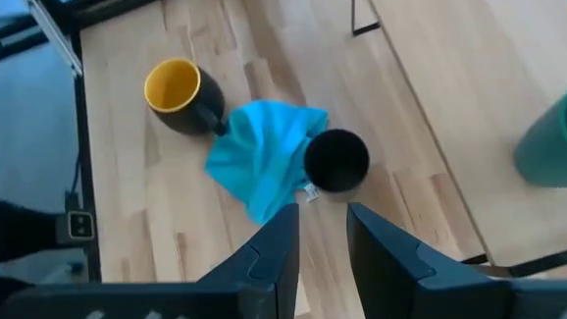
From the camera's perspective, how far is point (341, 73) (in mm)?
537

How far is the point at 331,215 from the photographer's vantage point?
0.475m

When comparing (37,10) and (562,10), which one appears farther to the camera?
(37,10)

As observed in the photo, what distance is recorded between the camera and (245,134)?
0.499 m

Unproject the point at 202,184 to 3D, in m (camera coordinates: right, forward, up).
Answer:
(-0.133, 0.532, -0.041)

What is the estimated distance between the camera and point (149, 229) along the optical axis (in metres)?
0.529

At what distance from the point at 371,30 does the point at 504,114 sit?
0.298 m

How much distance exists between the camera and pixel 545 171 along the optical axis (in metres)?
0.257

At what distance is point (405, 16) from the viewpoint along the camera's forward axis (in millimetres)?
378

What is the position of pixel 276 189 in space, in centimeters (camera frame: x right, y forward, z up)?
(-1.0, 45.4, -4.3)

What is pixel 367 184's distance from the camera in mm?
477

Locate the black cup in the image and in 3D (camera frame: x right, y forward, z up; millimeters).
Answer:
[335, 161], at (71, 435, -3)

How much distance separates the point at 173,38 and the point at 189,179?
0.290 metres

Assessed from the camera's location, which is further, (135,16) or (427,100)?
(135,16)

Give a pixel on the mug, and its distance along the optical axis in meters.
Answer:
(178, 92), 0.514 meters

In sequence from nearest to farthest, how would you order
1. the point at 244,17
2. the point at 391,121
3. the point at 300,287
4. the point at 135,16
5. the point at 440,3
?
the point at 440,3 < the point at 300,287 < the point at 391,121 < the point at 244,17 < the point at 135,16

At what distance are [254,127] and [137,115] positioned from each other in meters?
0.253

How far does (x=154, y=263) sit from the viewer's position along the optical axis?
510 millimetres

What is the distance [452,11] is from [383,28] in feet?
0.266
